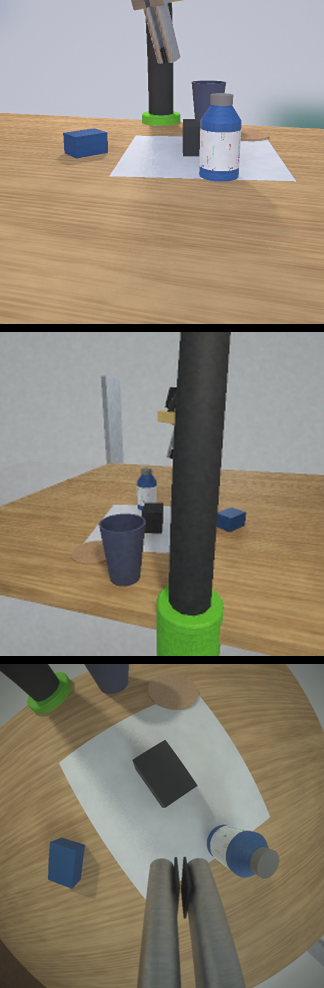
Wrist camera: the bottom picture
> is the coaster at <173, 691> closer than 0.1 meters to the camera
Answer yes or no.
no
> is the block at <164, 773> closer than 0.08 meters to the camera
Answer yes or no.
no
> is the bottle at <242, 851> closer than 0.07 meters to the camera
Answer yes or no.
no
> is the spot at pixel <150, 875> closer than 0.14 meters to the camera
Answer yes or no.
yes
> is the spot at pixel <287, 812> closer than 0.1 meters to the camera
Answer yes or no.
no
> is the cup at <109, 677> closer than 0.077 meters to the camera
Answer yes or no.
no
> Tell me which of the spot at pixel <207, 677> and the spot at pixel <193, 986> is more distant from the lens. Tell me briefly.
The spot at pixel <193, 986> is the farther one.
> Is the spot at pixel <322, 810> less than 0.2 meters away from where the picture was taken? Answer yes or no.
no
